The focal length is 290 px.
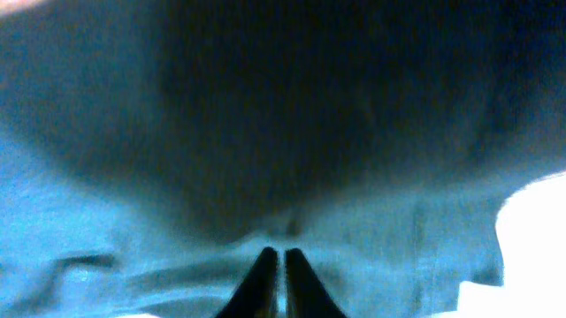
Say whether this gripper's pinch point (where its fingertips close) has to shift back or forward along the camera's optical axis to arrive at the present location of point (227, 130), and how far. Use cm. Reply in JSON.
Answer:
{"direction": "back", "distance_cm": 1.9}

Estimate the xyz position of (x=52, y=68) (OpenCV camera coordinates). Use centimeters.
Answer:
(-5.1, -2.0, 6.4)

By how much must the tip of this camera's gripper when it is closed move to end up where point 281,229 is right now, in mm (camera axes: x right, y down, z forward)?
(1, -9, 9)

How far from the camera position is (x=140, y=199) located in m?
0.09

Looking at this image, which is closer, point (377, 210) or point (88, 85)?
point (88, 85)

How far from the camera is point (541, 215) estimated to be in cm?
9.7

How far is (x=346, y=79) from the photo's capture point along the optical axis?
67 millimetres

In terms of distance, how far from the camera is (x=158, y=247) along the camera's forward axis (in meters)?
0.11

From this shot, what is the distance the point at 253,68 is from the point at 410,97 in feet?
0.13

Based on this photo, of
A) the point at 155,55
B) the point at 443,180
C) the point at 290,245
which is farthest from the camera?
the point at 290,245

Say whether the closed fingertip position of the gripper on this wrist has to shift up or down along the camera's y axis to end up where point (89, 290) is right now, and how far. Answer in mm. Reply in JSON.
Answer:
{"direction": "down", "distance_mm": 21}

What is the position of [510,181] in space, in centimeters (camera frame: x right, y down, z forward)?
(7.0, 0.7, 8.6)

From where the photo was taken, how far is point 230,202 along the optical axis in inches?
3.73

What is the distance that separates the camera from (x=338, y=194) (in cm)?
9.2

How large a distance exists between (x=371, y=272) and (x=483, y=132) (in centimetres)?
7.1

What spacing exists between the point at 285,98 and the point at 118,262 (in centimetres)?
9.5

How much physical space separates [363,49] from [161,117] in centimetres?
5.1

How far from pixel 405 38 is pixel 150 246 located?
107 millimetres

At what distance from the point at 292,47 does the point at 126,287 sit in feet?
0.39

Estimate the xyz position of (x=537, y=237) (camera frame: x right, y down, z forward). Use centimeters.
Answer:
(9.7, 3.0, 10.8)

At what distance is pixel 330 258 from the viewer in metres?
0.11

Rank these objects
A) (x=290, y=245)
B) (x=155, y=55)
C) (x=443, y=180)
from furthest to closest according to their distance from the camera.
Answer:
(x=290, y=245), (x=443, y=180), (x=155, y=55)

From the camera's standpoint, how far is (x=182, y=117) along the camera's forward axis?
0.240 ft

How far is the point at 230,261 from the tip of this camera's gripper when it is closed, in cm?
2.8

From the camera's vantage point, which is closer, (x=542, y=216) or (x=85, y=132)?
(x=85, y=132)

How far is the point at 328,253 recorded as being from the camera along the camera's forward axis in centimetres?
11.2

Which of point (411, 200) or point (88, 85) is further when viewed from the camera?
point (411, 200)
